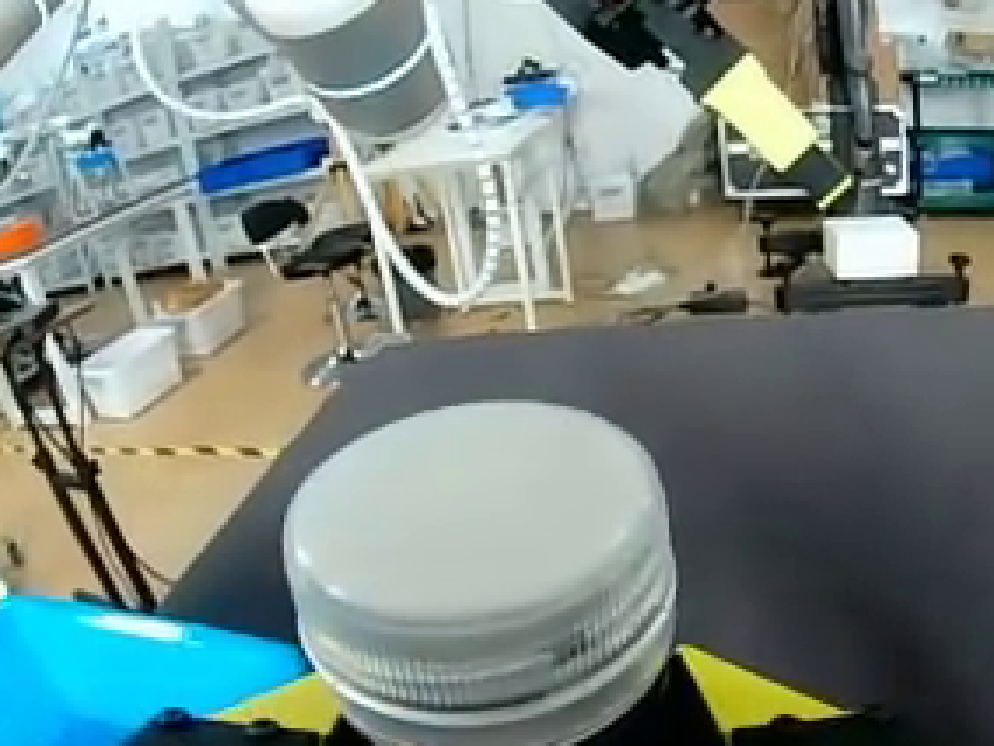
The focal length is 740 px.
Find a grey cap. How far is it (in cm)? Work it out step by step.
Pixel: (477, 551)
Opposite edges: (298, 610), (669, 557)
Size in the image = sqrt((669 - 298)**2 + (610 - 557)**2) = 375 px
Physical size ~ 4.1 cm
Distance = focal length * physical size / size in the image = 740 * 4.1 / 375 = 8.1 cm
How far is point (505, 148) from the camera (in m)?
2.046
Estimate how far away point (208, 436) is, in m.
2.262
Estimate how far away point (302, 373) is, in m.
2.580
